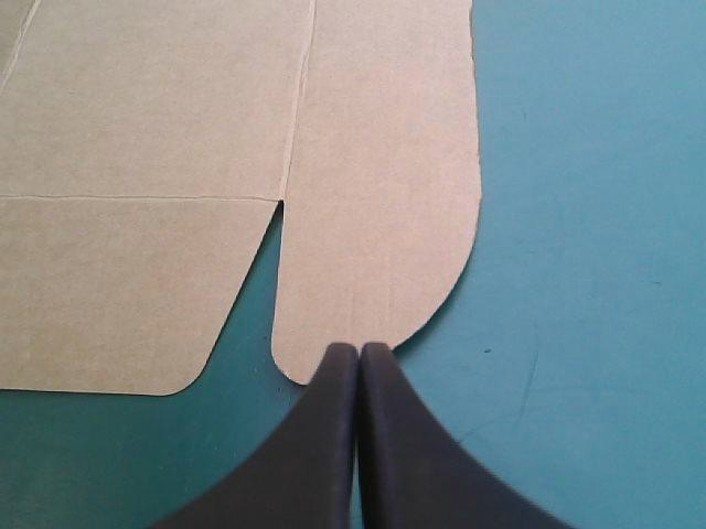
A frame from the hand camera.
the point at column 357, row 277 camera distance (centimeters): 24.7
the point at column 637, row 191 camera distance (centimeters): 24.9
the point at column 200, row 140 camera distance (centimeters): 29.1
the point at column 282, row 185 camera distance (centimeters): 27.3
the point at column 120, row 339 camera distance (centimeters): 24.8
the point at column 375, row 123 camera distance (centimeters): 28.3
